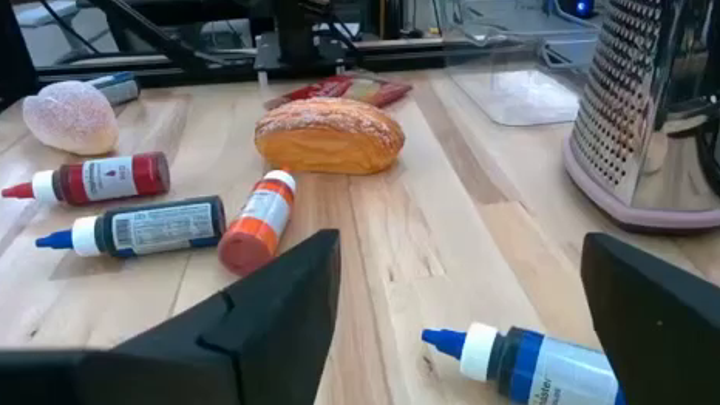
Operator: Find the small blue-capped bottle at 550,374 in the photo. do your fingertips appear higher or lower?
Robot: Higher.
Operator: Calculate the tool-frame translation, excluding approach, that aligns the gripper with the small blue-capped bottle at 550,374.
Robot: 5.2 cm right / 11.7 cm down.
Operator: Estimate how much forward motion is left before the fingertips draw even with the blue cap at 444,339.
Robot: 11.7 cm.
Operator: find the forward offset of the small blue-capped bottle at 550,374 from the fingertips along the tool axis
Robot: 8.9 cm.
